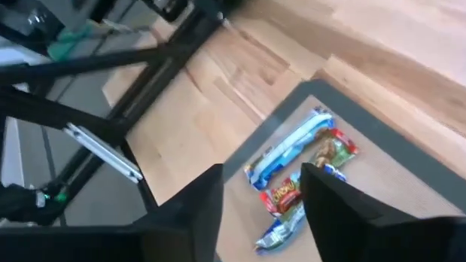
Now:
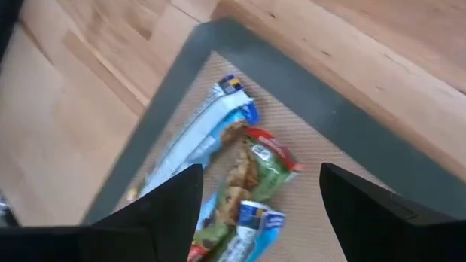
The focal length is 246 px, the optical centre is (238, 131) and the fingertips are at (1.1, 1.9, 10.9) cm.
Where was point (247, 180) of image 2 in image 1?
[329, 154]
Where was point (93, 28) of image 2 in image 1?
[235, 77]
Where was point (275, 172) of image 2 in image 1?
[344, 152]
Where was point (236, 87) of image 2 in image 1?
[324, 111]
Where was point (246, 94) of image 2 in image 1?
[330, 114]
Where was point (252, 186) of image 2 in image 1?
[331, 157]
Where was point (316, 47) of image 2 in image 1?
[368, 98]
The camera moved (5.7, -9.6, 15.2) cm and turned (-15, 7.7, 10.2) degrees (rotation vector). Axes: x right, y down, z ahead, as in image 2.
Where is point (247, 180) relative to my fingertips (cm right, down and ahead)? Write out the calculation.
Match in image 1: (329, 154)
Lens distortion: small
Corrected for the turn = (329, 154) rotated by (15, -7.7, -10.2) degrees = (291, 76)
Disparity in y = 76 - 180 = -104 px
Pixels from centre = 76 - 131 = -55 px
Depth = (focal length * move down - pixels from centre * move ahead) / disparity = (246 * (-9.6) - (-55) * 15.2) / (-104) = (-2361.6 - (-836)) / (-104) = -1525.6 / (-104) = 14.7 cm
Right of the camera = (x - centre x) * depth / focal length = (247 - 238) * 14.7 / 246 = 0.5 cm
Down from the camera = (y - centre y) * depth / focal length = (180 - 131) * 14.7 / 246 = 2.9 cm
From the fingertips = (right, down, depth) - fingertips = (0.5, 2.9, 14.7) - (1.1, 1.9, 10.9) = (-0.6, 1.0, 3.8) cm
If I closed now, would that point be between the fingertips? no
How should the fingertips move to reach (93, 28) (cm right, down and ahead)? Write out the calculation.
Match in image 1: (235, 77)
Lens distortion: small
Corrected for the turn = (235, 77) rotated by (15, -7.7, -10.2) degrees = (183, 7)
Disparity in x = 183 - 93 = 90 px
Pixels from centre = 183 - 238 = -55 px
Depth = (focal length * move right - pixels from centre * move ahead) / disparity = (246 * 5.7 - (-55) * 15.2) / 90 = (1402.2 - (-836)) / 90 = 2238.2 / 90 = 24.9 cm
Right of the camera = (x - centre x) * depth / focal length = (93 - 238) * 24.9 / 246 = -14.7 cm
Down from the camera = (y - centre y) * depth / focal length = (28 - 131) * 24.9 / 246 = -10.4 cm
From the fingertips = (right, down, depth) - fingertips = (-14.7, -10.4, 24.9) - (1.1, 1.9, 10.9) = (-15.8, -12.3, 14.0) cm
If I closed now, would that point be between the fingertips? no
